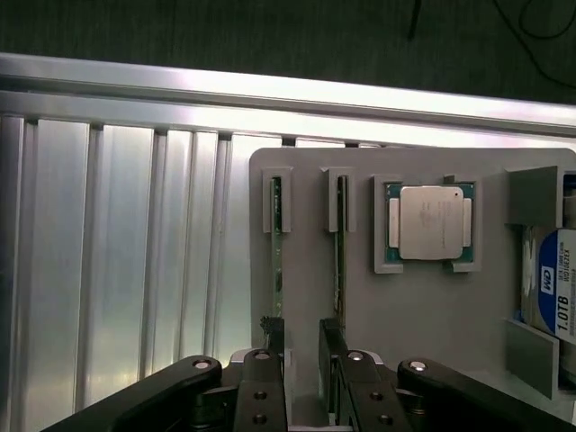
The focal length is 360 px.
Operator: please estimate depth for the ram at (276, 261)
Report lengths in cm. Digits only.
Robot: 20.2
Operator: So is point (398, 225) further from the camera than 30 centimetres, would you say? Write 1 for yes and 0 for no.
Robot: 0
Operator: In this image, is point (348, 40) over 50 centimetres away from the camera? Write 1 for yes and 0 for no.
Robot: 1
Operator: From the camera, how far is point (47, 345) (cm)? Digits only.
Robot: 22.2
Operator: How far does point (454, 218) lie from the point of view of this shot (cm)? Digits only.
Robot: 20.6
